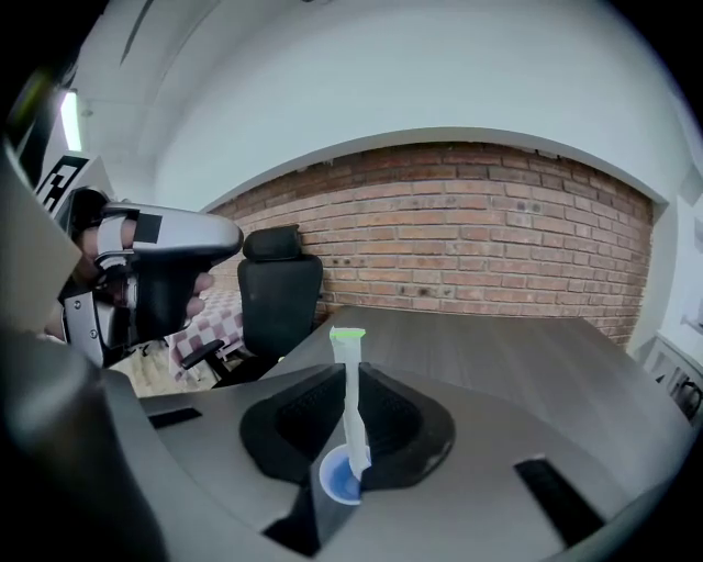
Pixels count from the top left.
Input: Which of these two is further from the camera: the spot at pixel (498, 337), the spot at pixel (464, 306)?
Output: the spot at pixel (464, 306)
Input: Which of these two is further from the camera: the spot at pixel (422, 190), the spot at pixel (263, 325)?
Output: the spot at pixel (263, 325)
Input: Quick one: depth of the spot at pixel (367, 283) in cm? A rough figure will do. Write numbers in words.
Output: seventy-one centimetres
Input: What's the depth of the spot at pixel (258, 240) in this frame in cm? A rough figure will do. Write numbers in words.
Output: seventy-three centimetres
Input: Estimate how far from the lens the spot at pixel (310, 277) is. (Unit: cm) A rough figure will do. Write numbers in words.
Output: sixty-nine centimetres
